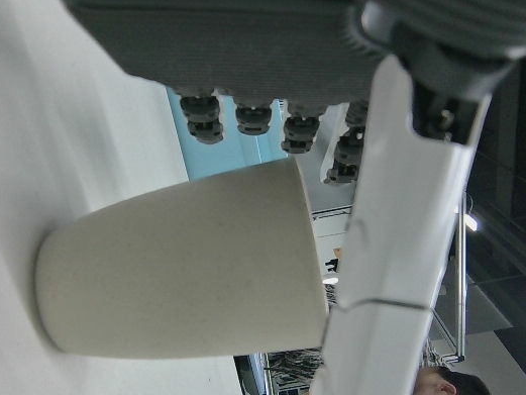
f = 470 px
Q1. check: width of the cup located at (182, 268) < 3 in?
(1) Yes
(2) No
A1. 1

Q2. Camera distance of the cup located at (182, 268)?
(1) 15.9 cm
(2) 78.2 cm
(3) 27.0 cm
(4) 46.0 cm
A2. 1

